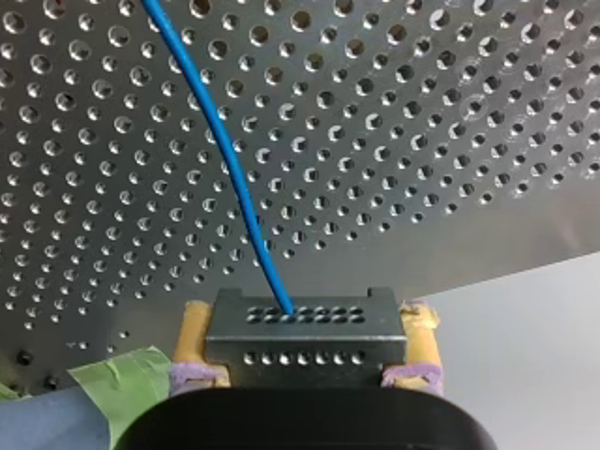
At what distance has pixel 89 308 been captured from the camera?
36.1cm

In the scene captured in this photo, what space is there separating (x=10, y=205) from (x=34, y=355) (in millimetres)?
127

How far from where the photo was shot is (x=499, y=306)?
0.390 meters

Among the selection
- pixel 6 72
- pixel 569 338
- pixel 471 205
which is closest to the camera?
pixel 6 72

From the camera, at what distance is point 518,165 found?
0.314m

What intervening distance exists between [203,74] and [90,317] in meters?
0.186

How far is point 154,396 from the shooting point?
0.414 m

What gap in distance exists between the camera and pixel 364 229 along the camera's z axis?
336mm

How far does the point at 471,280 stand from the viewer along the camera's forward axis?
0.368 metres

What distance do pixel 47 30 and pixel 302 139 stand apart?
0.426 feet

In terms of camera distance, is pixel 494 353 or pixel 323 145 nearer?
pixel 323 145

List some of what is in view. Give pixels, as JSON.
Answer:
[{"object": "blue cable", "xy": [225, 150]}, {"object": "grey metal connector", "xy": [304, 349]}]

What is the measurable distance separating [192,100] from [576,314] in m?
0.304

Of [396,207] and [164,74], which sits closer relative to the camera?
[164,74]

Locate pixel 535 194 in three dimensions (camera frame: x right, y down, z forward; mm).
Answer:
(136, -18, 327)

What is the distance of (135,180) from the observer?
0.308m

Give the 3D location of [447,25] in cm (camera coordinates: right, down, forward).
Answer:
(6.8, -9.2, 26.4)

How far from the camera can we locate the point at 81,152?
0.294 meters
